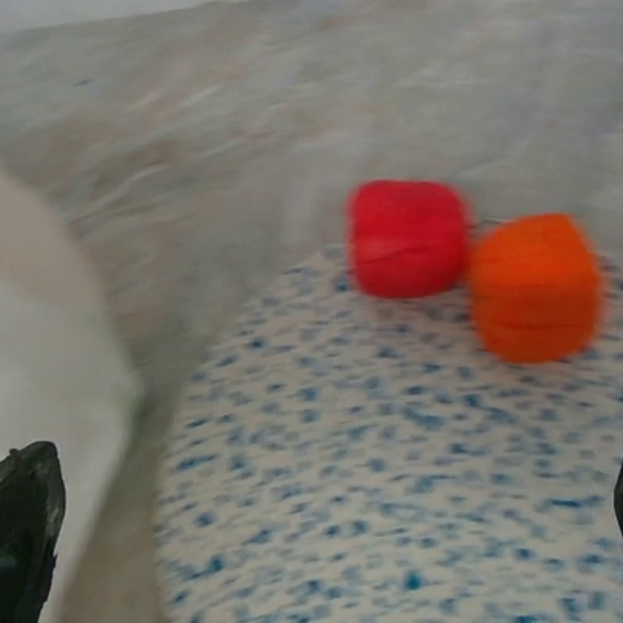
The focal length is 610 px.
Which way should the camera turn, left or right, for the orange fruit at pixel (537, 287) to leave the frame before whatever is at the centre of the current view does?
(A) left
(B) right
A
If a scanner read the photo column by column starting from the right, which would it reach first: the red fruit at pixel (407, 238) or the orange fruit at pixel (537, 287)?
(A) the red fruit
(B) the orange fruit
B
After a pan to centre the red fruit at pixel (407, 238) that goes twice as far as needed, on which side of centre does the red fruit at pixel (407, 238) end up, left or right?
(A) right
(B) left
B
